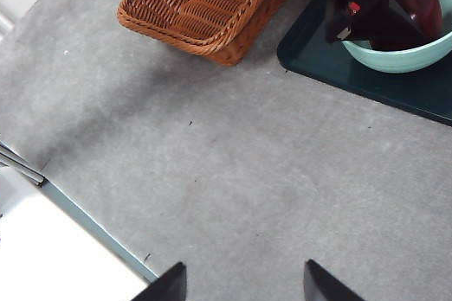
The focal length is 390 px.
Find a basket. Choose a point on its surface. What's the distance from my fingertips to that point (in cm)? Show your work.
Where the fingertips would meet: at (246, 274), depth: about 12.3 cm
Basket: at (190, 12), depth: about 51.9 cm
Forward = object depth - fingertip depth = 51.9 - 12.3 = 39.6 cm
Right of the fingertips: about -7.0 cm
Down from the fingertips: about -25.2 cm
Distance = sqrt(forward^2 + right^2 + down^2) = sqrt(39.6^2 + (-7.0)^2 + (-25.2)^2) = 47.5 cm
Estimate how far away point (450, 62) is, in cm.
35.5
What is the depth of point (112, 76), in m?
0.538
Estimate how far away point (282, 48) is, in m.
0.439
